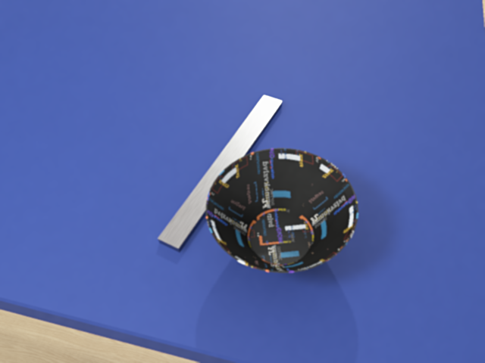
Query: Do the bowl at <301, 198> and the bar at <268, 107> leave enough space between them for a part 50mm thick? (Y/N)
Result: N
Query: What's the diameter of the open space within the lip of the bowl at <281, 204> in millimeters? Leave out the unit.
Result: 109
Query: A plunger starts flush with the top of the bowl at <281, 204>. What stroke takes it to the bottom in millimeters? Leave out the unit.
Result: 46
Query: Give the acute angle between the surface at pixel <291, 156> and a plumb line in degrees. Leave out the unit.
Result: 28
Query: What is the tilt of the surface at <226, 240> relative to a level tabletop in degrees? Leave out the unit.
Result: 58
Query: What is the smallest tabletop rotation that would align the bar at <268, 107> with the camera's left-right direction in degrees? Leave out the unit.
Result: 61
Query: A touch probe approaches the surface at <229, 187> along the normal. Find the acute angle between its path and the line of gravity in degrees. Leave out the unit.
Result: 59
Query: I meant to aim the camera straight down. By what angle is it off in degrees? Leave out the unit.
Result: 38
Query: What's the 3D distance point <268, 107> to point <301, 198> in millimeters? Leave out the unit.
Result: 124
